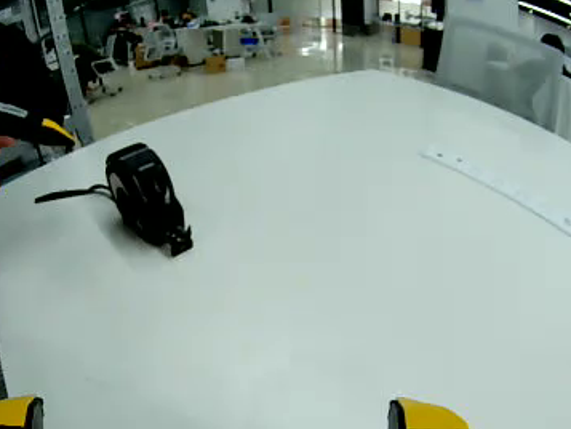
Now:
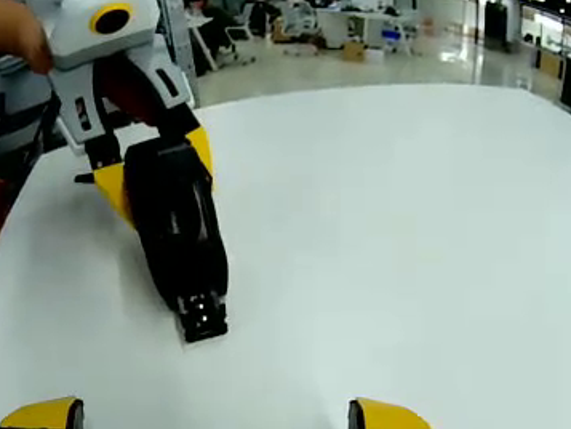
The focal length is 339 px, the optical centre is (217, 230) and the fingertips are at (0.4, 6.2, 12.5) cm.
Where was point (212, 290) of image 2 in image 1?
[178, 226]
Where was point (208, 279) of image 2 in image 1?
[174, 222]
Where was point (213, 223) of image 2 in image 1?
[172, 192]
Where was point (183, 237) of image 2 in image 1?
[152, 203]
